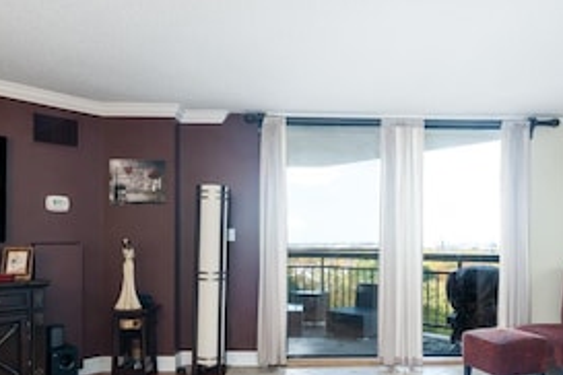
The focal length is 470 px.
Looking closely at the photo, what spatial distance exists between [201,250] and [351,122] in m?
1.82

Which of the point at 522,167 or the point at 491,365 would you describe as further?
the point at 522,167

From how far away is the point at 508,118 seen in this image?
4.35 m

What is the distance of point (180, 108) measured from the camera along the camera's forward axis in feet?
14.5

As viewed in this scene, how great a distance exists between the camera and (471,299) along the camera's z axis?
439 cm

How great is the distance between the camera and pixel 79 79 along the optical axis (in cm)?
377

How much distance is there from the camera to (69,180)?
4.18 m

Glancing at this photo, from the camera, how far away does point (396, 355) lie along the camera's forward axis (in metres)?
4.11

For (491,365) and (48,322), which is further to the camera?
(48,322)

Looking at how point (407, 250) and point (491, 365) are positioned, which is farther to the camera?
point (407, 250)

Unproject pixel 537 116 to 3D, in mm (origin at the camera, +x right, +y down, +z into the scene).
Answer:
(2420, -635, 4313)

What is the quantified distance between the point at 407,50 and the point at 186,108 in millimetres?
2189

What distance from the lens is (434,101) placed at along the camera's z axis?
399cm

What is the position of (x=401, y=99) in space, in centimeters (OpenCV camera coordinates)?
(103, -69, 396)

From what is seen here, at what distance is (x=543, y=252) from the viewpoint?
4.24 m

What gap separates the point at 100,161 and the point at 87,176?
0.17 meters

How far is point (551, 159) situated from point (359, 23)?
2810 millimetres

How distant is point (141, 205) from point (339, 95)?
1.97 m

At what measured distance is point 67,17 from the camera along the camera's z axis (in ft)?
9.09

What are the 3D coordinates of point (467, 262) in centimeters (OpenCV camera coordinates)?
(190, 78, 452)

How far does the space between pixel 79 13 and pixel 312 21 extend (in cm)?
121
